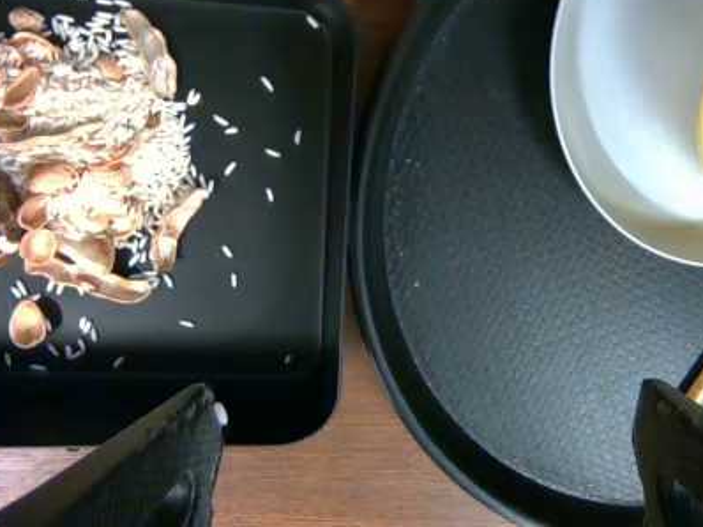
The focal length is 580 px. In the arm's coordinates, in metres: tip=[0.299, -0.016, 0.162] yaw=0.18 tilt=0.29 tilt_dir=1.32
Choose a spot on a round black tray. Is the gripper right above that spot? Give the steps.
Round black tray: at (527, 313)
Where the gripper would land: (384, 213)
Error right in the image ~ 0.070 m
Error up in the image ~ -0.053 m
Image right, in the arm's axes = (cos(yaw), sin(yaw)) = (cos(0.18), sin(0.18)) = (0.984, 0.179)
Image up, in the arm's axes = (-sin(yaw), cos(yaw)) = (-0.179, 0.984)
Move = error right * image right + error up * image up = 0.070 * (0.984, 0.179) + (-0.053) * (-0.179, 0.984) = (0.078, -0.040) m
Goal = tip + move = (0.299, -0.016) + (0.078, -0.040) = (0.377, -0.056) m
Length of the move = sqrt(0.078**2 + (-0.040)**2) = 0.088 m
Lined up (within 0.02 m)? 0.088 >= 0.02, so no
